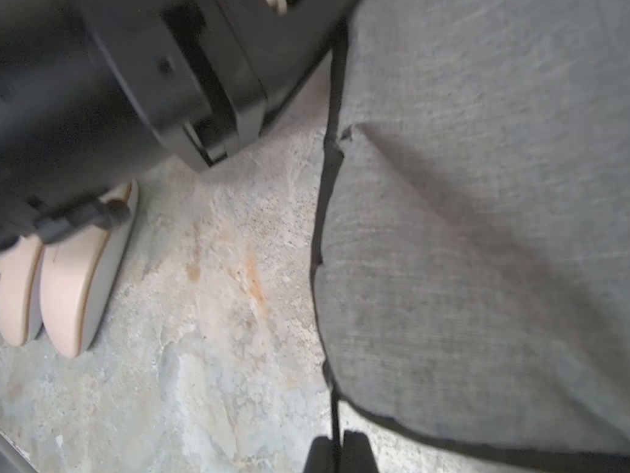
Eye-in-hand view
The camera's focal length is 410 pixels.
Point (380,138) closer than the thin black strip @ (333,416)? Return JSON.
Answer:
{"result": true}
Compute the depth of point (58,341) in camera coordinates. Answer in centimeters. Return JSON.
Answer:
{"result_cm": 26.0}
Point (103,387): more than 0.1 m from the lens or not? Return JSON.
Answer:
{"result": true}
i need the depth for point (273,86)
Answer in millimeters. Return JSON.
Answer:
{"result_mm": 110}
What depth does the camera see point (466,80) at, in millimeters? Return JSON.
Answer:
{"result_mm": 109}
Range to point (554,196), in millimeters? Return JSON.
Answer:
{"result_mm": 93}
